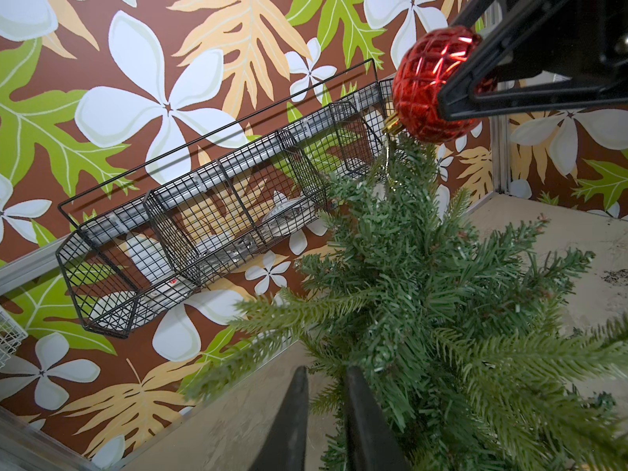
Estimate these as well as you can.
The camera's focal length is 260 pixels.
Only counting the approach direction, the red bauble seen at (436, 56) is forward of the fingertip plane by 9.0cm.
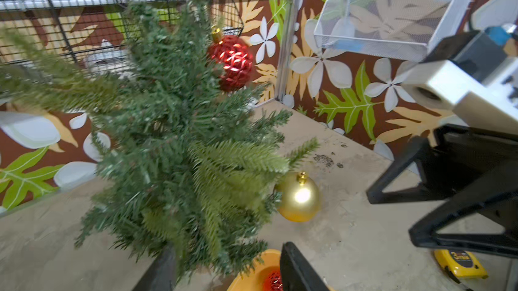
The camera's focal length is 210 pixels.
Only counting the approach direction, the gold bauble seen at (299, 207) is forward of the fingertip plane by 11.9cm.
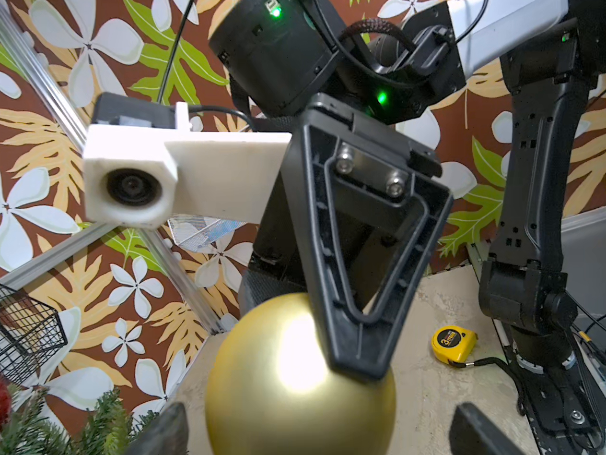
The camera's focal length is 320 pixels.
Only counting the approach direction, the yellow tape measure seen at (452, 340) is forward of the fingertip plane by 30.9cm.
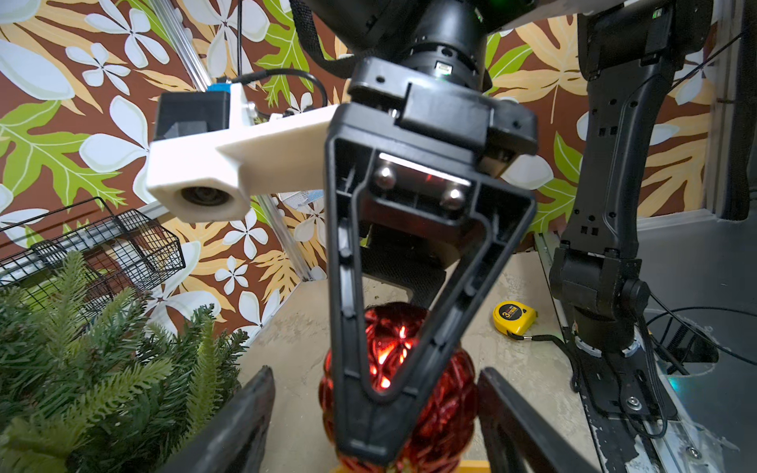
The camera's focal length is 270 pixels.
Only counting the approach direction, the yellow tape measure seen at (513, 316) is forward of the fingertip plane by 26.9cm.
